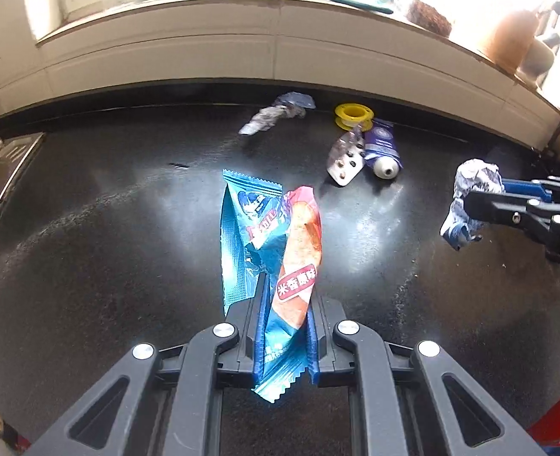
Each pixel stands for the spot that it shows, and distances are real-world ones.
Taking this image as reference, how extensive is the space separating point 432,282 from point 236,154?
0.899 feet

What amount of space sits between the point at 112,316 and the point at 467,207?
0.293m

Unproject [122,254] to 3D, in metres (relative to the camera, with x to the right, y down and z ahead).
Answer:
(-0.159, 0.028, 0.230)

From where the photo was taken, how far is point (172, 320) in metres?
0.204

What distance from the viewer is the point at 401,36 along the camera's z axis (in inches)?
10.84

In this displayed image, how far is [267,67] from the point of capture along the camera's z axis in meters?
0.340

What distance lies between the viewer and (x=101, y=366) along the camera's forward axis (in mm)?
169

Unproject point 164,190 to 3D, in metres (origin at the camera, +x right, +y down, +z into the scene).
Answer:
(-0.131, -0.041, 0.276)

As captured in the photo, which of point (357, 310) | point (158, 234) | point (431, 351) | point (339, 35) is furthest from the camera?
point (339, 35)

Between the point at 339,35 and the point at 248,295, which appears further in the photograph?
the point at 339,35

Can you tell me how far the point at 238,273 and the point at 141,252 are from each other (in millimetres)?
136

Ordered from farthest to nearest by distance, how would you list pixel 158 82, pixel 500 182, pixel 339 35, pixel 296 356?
pixel 158 82 → pixel 339 35 → pixel 500 182 → pixel 296 356

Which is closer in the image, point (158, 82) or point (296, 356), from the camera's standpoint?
point (296, 356)

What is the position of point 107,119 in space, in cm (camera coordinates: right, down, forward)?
(-29.6, -18.0, 34.8)

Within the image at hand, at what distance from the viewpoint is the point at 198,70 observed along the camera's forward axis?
0.338m

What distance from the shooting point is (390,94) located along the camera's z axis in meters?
0.364

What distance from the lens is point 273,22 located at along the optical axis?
27.7cm

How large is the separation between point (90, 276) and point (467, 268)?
1.367 ft

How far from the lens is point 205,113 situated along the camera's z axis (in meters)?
0.359

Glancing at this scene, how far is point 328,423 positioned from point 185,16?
492 mm

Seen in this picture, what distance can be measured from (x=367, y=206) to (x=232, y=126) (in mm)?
212

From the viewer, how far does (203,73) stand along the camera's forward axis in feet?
1.127
